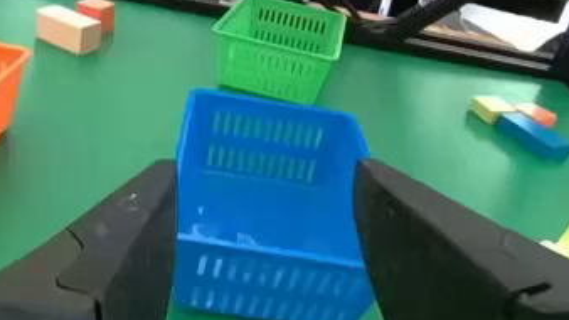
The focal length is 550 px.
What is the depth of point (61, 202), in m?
0.331
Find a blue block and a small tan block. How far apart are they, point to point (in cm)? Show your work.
Blue block: pixel (517, 125), depth: about 49.5 cm
Small tan block: pixel (68, 29), depth: about 52.2 cm
Offset across the image: about 42.6 cm
Depth offset = 52.2 - 49.5 = 2.7 cm
Straight-line distance = sqrt(offset across the image^2 + depth offset^2) = sqrt(42.6^2 + 2.7^2) = 42.7 cm
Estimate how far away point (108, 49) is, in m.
0.547
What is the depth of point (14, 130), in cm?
39.3
